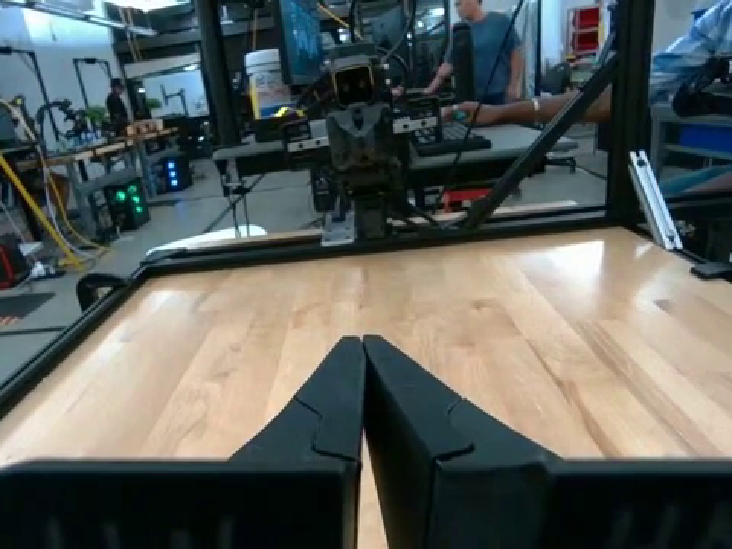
What's the z-distance of the spot at pixel 388,316 from the camera (meters)?
0.55 meters
Looking from the camera, how much further away is the spot at pixel 192,101 than the spot at pixel 436,157 (meters)?
4.06 meters
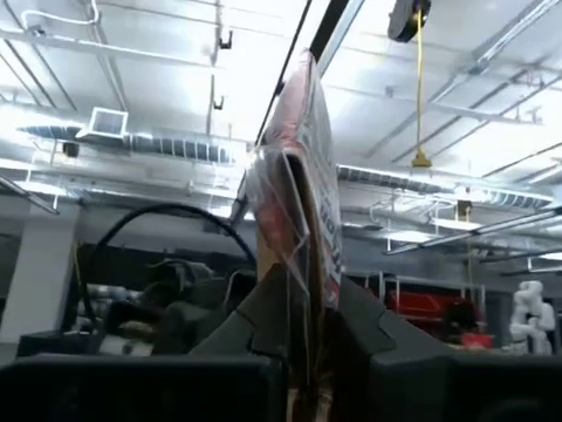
What's the z-distance of the spot at pixel 450,337 from the camera (meters)?
3.96 meters
Looking from the camera, how much further away is the spot at pixel 406,271 than the spot at pixel 443,63 (meters)?
2.08 meters
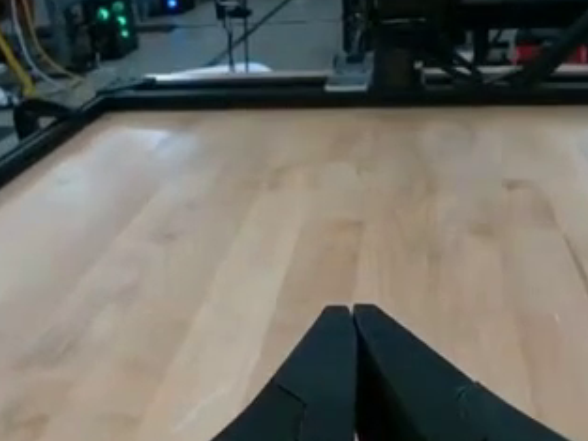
What's the z-distance of the spot at pixel 203,250 from the camera (meters)?
0.44 meters
Looking from the camera, how much further away is the spot at pixel 77,53 than the spot at pixel 91,291 (meters)?
4.27 meters
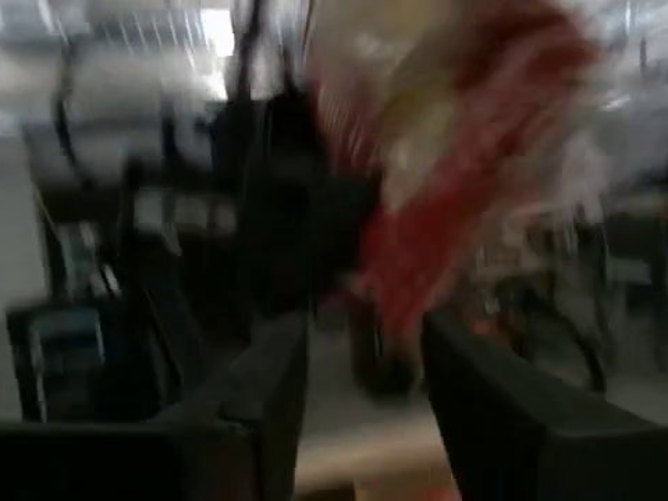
What's the z-distance of the spot at pixel 27,146 from the camera (meters)?
3.58 meters
Looking from the camera, how much further away is the spot at pixel 20,233 than the spot at pixel 432,336 (meters)?
3.57 meters
